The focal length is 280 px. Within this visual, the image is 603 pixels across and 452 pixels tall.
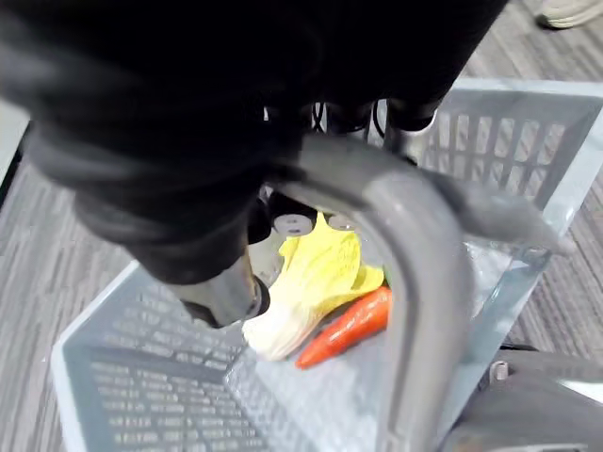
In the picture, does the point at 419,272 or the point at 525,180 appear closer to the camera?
the point at 419,272

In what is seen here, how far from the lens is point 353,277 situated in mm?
328

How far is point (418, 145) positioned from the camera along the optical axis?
0.389ft

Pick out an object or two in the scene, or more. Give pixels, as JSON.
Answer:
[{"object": "carrot", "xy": [349, 325]}, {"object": "cabbage", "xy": [311, 283]}]

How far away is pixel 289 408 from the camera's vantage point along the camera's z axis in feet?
1.135

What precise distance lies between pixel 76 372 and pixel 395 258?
295 millimetres

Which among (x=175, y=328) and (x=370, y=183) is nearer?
(x=370, y=183)

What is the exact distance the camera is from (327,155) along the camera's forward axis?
68mm

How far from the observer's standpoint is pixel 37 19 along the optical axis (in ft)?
0.115

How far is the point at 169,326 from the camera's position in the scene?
0.323 m

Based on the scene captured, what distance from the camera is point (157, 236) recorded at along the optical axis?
6.1 centimetres

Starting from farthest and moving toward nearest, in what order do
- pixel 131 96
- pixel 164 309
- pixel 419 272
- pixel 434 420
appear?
1. pixel 164 309
2. pixel 434 420
3. pixel 419 272
4. pixel 131 96

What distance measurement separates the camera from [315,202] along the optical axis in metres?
0.073

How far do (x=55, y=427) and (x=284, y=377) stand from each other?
74.9cm

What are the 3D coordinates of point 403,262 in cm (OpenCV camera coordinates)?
(2.6, 0.6, 6.7)

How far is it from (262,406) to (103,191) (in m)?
0.380

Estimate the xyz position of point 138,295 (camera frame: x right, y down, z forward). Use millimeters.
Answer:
(-155, 58, 285)

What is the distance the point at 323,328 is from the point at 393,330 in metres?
0.278
